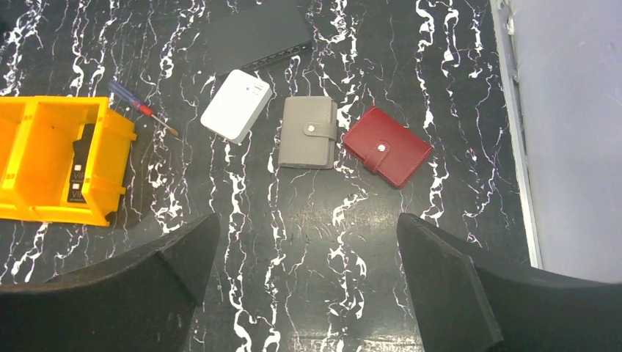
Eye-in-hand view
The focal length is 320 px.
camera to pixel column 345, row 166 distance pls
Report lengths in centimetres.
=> 46.4 centimetres
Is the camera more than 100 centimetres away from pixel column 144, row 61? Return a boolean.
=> False
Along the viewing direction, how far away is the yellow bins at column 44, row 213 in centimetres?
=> 45.7 centimetres
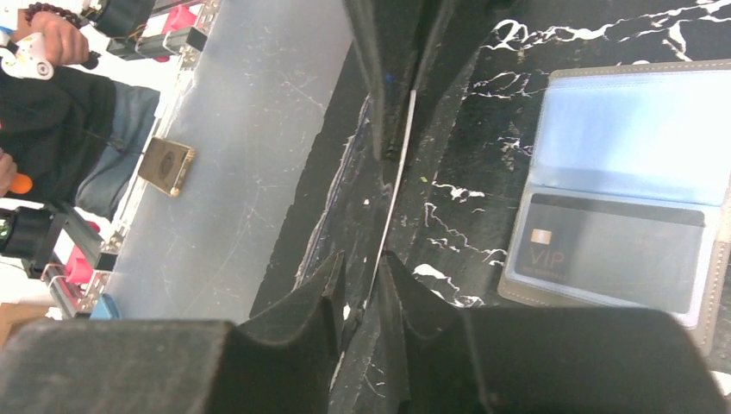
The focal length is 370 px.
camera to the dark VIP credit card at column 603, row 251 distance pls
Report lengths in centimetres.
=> 20.9 centimetres
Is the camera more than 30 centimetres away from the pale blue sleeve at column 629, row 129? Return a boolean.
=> False
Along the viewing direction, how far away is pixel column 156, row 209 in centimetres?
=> 59.5 centimetres
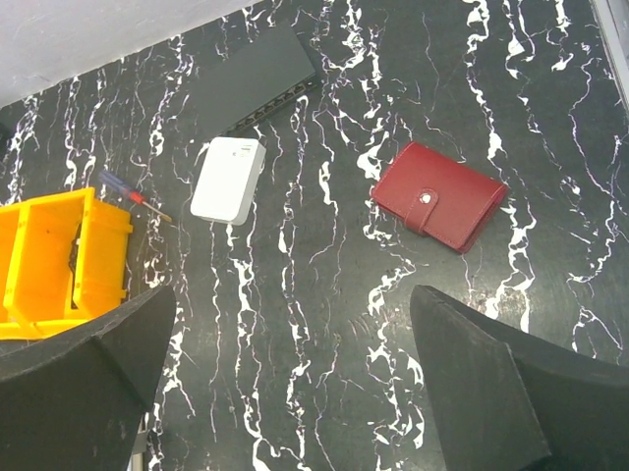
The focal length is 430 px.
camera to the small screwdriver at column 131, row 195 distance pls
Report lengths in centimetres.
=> 56.9 centimetres
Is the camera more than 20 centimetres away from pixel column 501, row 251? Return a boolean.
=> True
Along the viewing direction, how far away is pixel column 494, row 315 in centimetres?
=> 38.7 centimetres
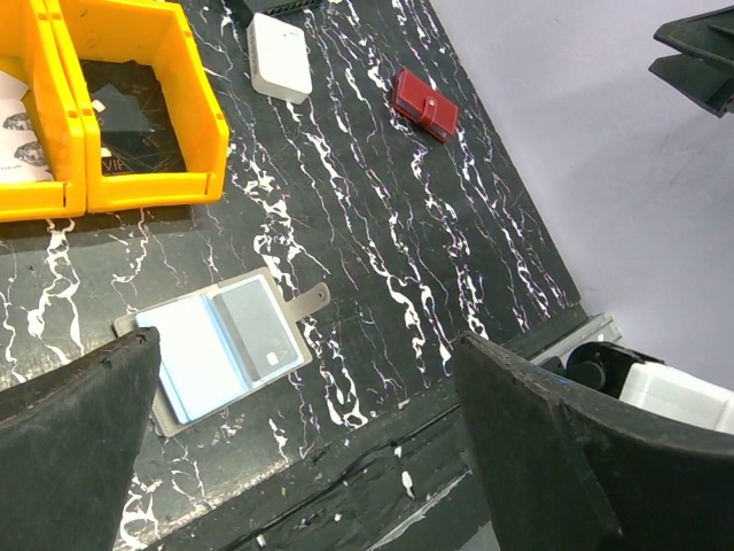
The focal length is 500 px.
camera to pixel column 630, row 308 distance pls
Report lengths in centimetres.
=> 82.7 centimetres
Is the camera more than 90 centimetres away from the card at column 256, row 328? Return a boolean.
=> False
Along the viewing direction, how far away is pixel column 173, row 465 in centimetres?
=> 37.3 centimetres
